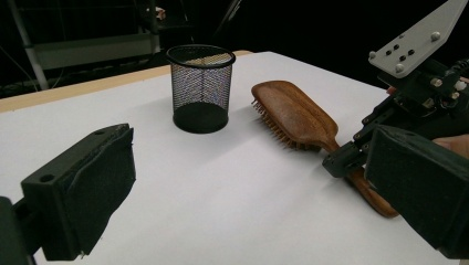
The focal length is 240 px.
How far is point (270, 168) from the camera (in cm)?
29.1
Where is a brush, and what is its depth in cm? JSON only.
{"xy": [293, 113], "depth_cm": 32.0}
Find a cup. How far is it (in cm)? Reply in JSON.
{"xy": [200, 87], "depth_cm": 29.7}
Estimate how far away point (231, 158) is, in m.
0.300
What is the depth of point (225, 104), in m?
0.333
